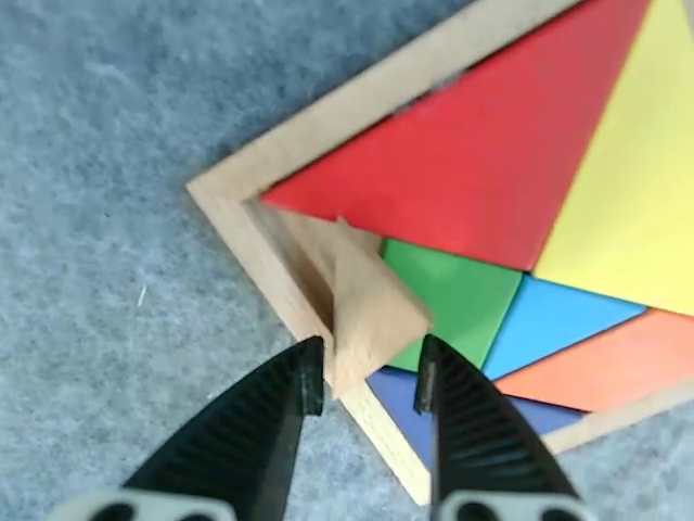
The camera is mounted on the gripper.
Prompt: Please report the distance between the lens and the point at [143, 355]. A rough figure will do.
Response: around 14 centimetres

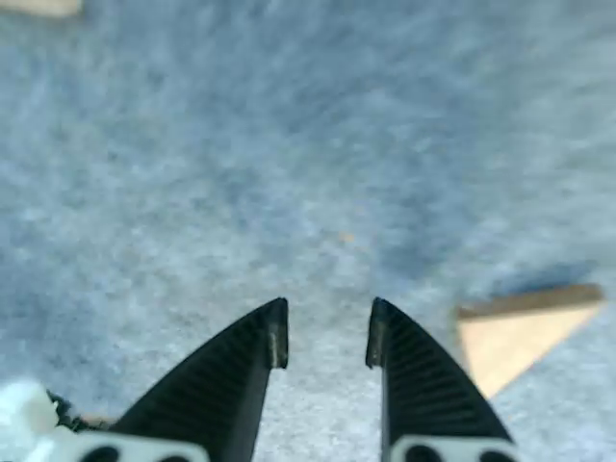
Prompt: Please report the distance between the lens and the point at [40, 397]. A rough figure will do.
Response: around 17 centimetres

